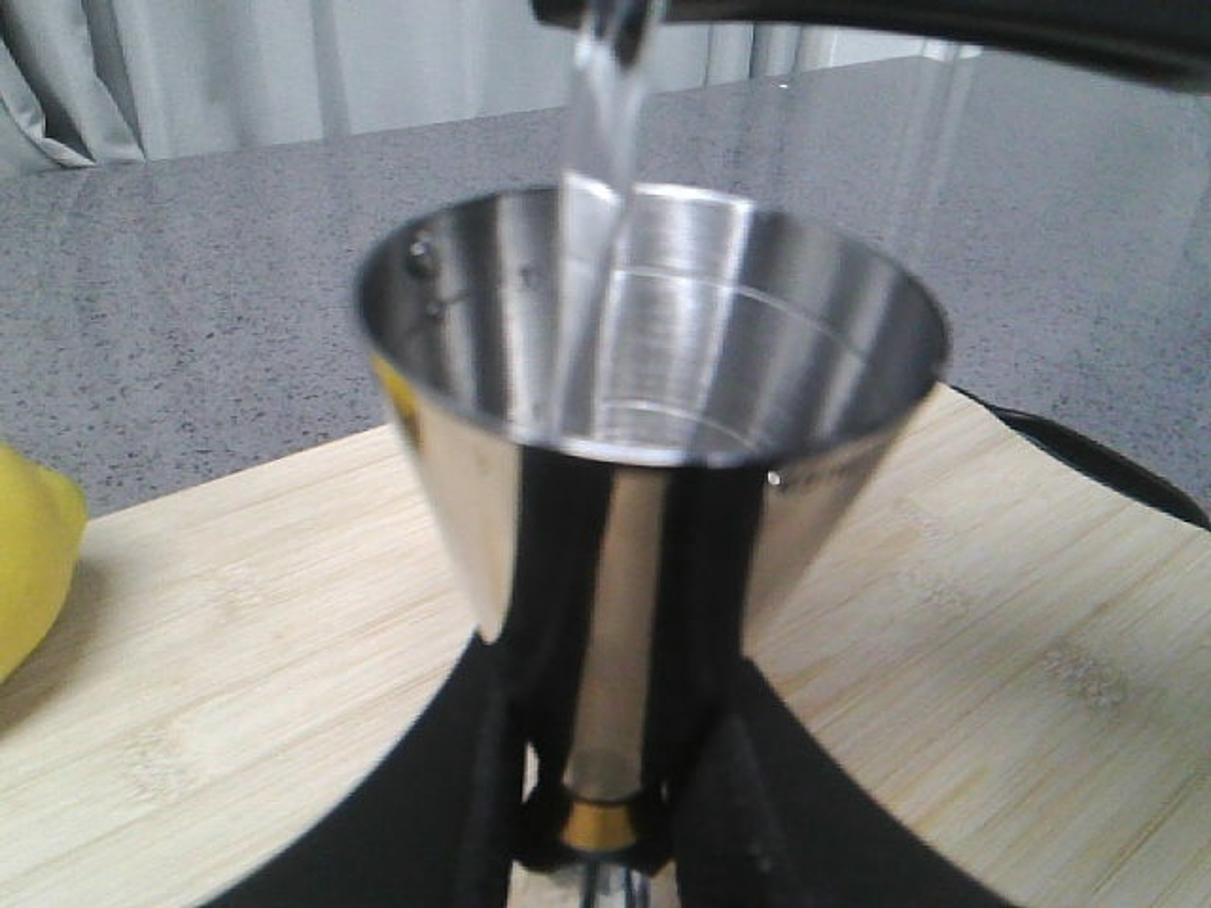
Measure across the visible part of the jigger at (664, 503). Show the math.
Real size ≈ 4.2 cm
Edges: (455, 566), (894, 435)
Size in the image = √((894 - 455)² + (566 - 435)²) = 458 px
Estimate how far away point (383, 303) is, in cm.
8.5
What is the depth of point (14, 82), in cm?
46.7
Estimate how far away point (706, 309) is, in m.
0.106
